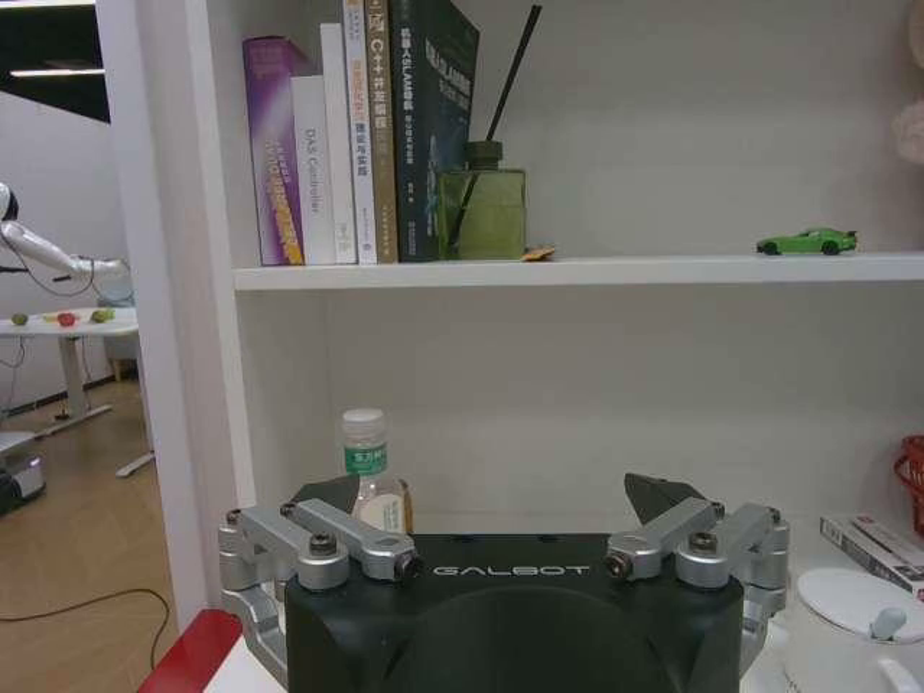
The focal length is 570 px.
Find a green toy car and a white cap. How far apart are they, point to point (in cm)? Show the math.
Green toy car: at (826, 241), depth: about 50.7 cm
White cap: at (361, 422), depth: about 53.4 cm
Gap across the image: about 45.3 cm
Depth gap = 53.4 - 50.7 = 2.7 cm
Straight-line distance = sqrt(gap across the image^2 + depth gap^2) = sqrt(45.3^2 + 2.7^2) = 45.4 cm
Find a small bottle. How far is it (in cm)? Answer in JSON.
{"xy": [383, 501], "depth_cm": 54.1}
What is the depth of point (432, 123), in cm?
54.1
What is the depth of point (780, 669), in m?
0.475
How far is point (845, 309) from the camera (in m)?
0.683
